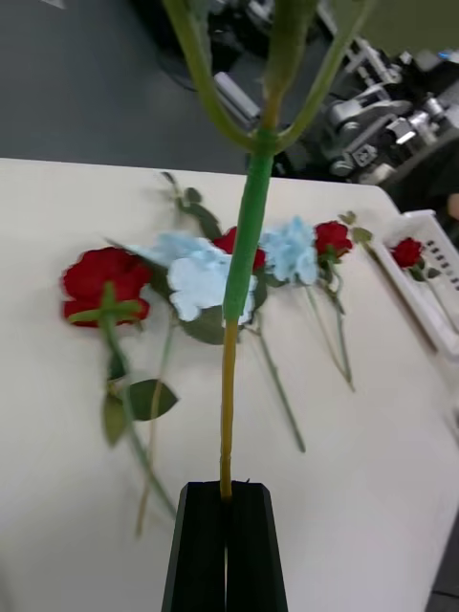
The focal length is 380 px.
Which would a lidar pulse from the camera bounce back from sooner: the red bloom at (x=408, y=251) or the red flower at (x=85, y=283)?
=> the red flower
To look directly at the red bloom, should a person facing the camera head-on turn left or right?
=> left
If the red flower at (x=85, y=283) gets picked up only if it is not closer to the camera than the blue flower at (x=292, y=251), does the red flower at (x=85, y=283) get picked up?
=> no
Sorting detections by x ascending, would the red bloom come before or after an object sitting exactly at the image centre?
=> after
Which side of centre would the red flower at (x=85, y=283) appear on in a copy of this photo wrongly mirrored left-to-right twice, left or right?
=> left
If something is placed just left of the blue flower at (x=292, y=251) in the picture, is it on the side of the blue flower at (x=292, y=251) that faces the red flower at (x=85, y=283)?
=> yes
